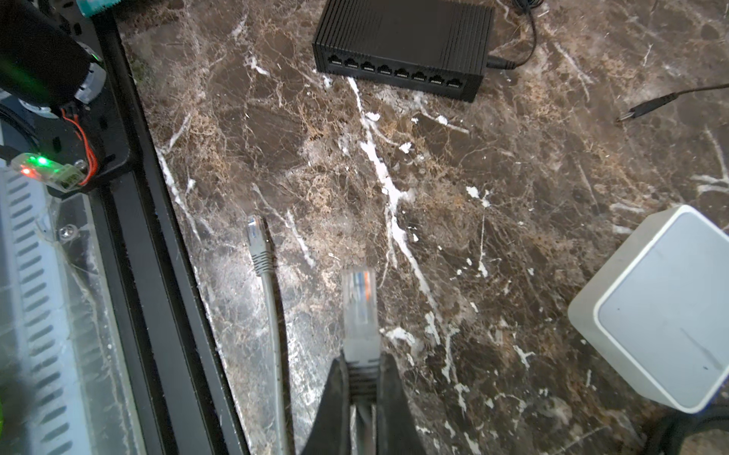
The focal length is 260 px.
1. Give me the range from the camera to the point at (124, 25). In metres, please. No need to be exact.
0.26
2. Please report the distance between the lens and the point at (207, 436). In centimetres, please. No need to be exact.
17
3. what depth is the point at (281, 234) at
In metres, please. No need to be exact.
0.20
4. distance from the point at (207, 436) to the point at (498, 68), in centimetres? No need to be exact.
33
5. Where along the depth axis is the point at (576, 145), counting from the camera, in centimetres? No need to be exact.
21
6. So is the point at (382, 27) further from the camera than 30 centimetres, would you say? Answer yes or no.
No
